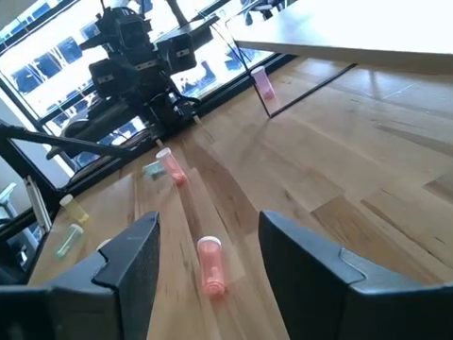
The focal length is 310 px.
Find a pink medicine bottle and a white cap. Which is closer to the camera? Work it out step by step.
Pink medicine bottle: at (209, 244), depth ≈ 33.8 cm
White cap: at (67, 198), depth ≈ 65.5 cm
Comparison: 33.8 < 65.5
Closer to the camera: pink medicine bottle
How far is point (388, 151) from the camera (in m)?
0.34
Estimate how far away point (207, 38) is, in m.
1.05
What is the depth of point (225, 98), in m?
0.75
